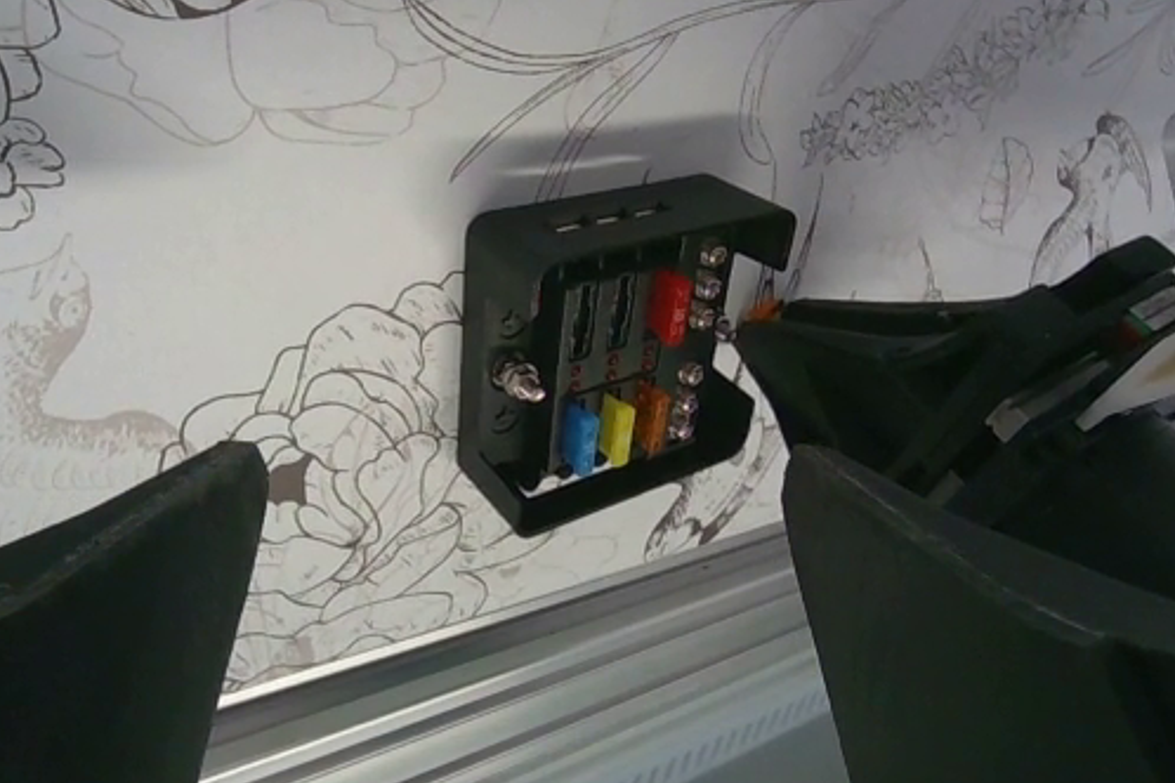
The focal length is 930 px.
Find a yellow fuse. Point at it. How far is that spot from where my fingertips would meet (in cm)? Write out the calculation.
Where the fingertips would meet: pixel (490, 461), depth ≈ 15.0 cm
Yellow fuse: pixel (614, 442), depth ≈ 25.9 cm
Forward = object depth − fingertip depth = 25.9 − 15.0 = 10.9 cm
Right of the fingertips ≈ 3.0 cm
Down from the fingertips ≈ 0.8 cm
Distance = √(forward² + right² + down²) = √(10.9² + 3.0² + 0.8²) = 11.3 cm
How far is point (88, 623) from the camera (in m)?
0.09
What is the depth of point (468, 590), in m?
0.31
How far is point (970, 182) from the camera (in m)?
0.36
